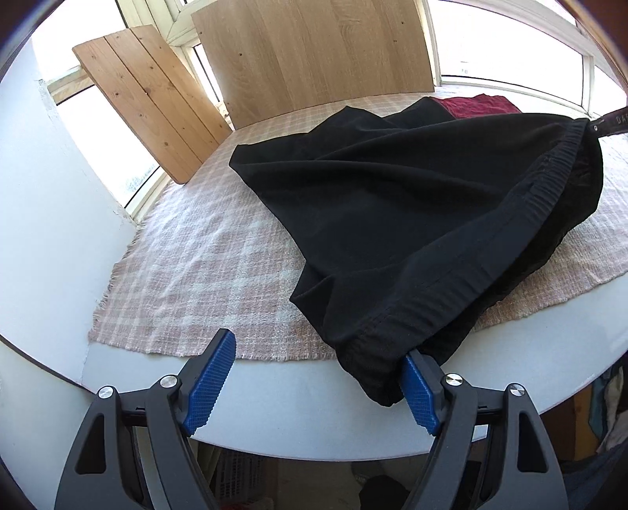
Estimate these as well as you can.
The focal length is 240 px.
Is the surface at [280, 414] more than 0.3 metres from where the picture was taken? True or false?
false

Work out how far the surface at [386, 66] is from the camera's viewpoint. In m, please.
0.421 metres

i need the depth for the surface at [327, 243]
In m, please.
0.201 metres

I'd like the distance from the camera to the surface at [214, 441]. In m, please.
0.128 metres

